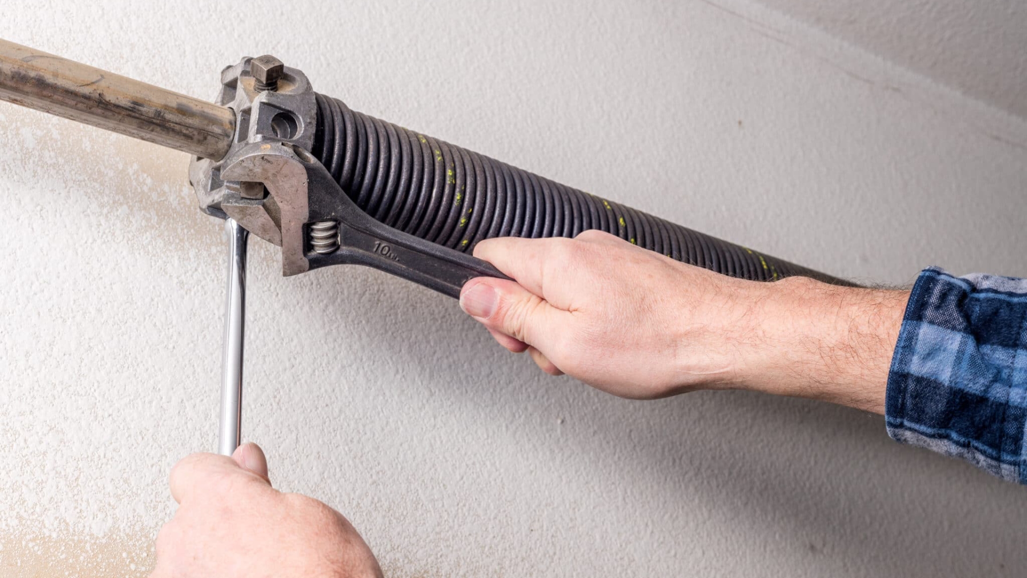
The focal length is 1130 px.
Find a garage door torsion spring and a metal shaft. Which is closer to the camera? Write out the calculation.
Garage door torsion spring: pixel (498, 197), depth ≈ 72.8 cm
Metal shaft: pixel (234, 341), depth ≈ 65.8 cm
Comparison: 65.8 < 72.8
Answer: metal shaft
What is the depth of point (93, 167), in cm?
71.5
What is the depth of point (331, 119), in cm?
67.7
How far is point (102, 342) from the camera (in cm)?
70.1
